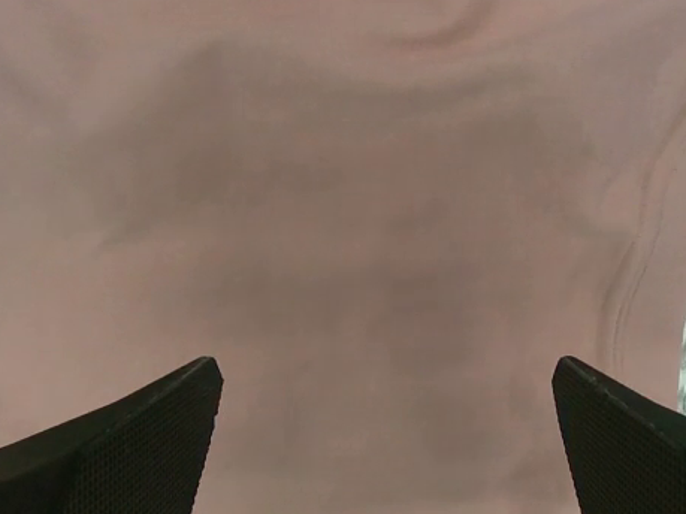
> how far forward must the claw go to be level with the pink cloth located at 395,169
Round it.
approx. 8cm
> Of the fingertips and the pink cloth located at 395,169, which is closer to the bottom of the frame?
the fingertips
